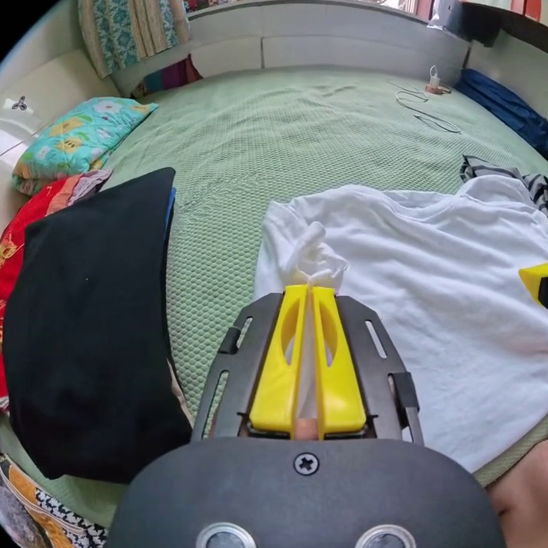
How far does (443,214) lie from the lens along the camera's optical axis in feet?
0.883

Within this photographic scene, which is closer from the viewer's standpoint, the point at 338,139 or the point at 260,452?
the point at 260,452

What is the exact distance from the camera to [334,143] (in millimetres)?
420

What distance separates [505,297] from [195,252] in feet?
1.510

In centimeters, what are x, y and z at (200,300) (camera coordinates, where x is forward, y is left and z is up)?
(27.3, 9.6, -3.2)

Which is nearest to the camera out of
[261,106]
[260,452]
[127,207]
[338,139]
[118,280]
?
[260,452]

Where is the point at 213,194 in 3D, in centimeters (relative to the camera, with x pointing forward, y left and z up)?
(37.0, 11.0, 14.0)

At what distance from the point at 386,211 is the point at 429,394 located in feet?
0.807

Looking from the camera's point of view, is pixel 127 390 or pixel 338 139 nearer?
pixel 127 390

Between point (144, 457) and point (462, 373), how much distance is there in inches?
13.96

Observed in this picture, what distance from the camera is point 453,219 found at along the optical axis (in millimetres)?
264

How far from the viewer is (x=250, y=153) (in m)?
0.428

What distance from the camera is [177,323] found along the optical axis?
0.263m

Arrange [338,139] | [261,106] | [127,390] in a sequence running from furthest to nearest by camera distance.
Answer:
[261,106]
[338,139]
[127,390]

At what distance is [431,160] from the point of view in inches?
14.61

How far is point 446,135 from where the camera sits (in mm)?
443

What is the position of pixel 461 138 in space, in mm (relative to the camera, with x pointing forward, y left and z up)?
(438, -557, 457)

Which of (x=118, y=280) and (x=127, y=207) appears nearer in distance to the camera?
(x=118, y=280)

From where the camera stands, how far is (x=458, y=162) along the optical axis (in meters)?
0.368

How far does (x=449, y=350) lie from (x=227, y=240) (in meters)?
0.331

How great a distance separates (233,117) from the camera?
57.2cm

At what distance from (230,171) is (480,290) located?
0.468 m

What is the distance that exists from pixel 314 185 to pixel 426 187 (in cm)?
22.1
